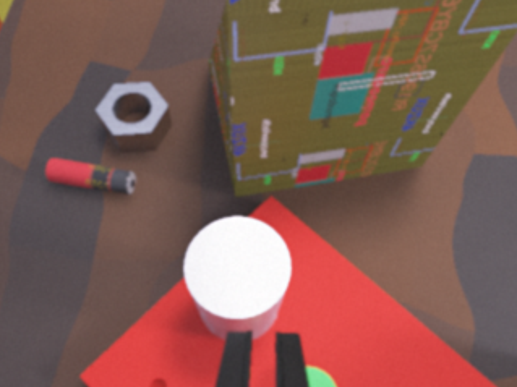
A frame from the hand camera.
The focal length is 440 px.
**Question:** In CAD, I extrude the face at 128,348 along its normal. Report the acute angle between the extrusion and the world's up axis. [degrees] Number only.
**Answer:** 0

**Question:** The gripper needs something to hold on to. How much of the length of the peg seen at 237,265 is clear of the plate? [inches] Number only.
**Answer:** 2.5

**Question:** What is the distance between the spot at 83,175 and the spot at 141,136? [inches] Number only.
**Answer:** 1.7

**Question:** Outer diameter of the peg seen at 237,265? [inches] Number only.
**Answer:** 1.7

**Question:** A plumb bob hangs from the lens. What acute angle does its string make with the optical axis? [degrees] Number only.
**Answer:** 28

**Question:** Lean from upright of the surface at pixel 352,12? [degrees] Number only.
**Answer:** 0

